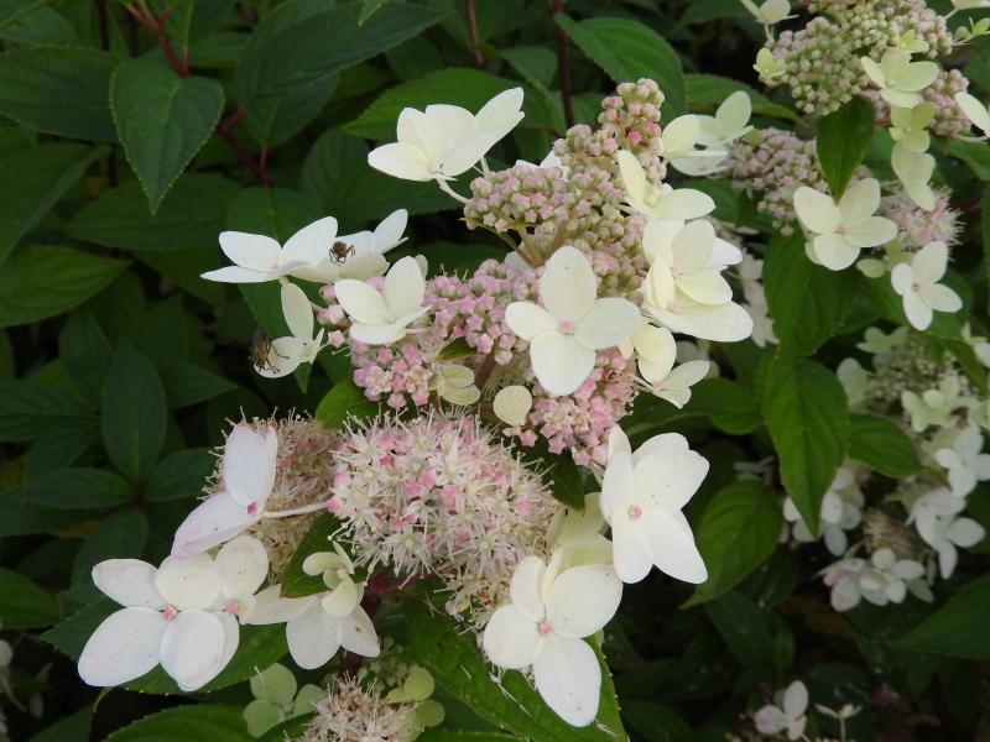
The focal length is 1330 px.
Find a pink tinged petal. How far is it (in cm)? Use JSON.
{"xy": [568, 679], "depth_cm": 26.1}
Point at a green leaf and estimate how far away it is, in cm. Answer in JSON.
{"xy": [427, 94], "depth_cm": 41.7}
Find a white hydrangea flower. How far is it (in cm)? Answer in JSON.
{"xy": [556, 632], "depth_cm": 26.5}
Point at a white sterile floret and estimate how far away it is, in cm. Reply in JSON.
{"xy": [173, 615], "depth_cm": 27.0}
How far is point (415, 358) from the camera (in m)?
0.265
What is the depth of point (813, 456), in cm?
39.4
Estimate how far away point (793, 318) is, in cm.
37.5
